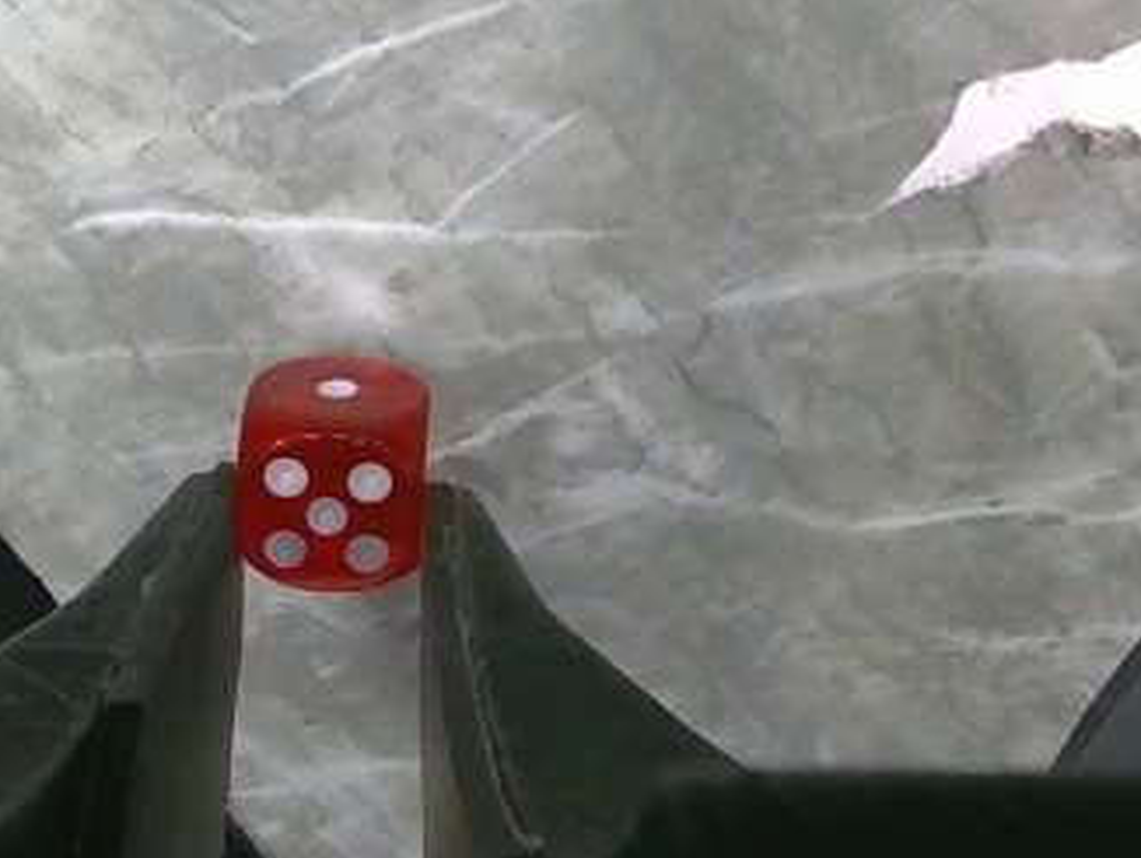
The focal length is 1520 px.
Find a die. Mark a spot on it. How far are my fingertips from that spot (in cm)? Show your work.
Where the fingertips would meet: at (329, 513), depth ≈ 14.9 cm
Die: at (337, 474), depth ≈ 14.4 cm
Ahead = object depth − fingertip depth = 14.4 − 14.9 = -0.5 cm
Right of the fingertips ≈ 0.1 cm
Down from the fingertips ≈ -0.4 cm
Straight-line distance = √(ahead² + right² + down²) = √((-0.5)² + 0.1² + (-0.4)²) = 0.6 cm
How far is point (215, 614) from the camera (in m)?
0.10
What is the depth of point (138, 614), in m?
0.10
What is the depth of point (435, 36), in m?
0.15
